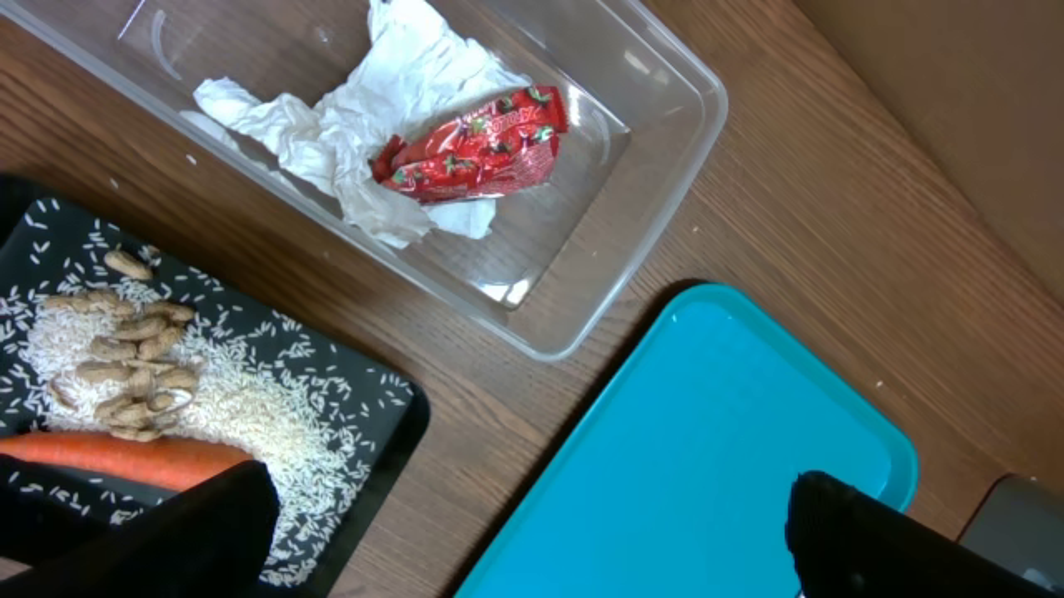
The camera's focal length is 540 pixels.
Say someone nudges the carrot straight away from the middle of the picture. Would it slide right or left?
Left
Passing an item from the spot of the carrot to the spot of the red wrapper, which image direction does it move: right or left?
Right
